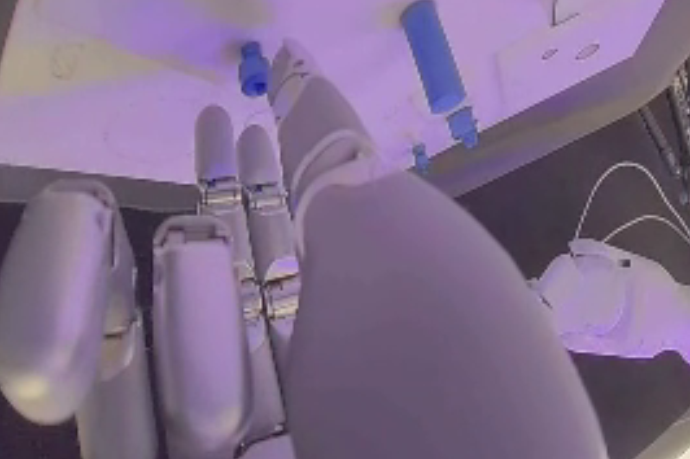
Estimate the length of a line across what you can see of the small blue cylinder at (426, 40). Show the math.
Real size ≈ 4.3 cm
Edge pixels: (414, 4), (450, 107)
Size in pixels = √((450 − 414)² + (107 − 4)²) = 109 px
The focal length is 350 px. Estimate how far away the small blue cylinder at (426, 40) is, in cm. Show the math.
Depth = focal length × real size ÷ size in pixels = 350 × 4.3 ÷ 109 = 13.8 cm
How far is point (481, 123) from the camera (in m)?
0.347
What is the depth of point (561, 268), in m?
0.340
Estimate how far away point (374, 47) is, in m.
0.185
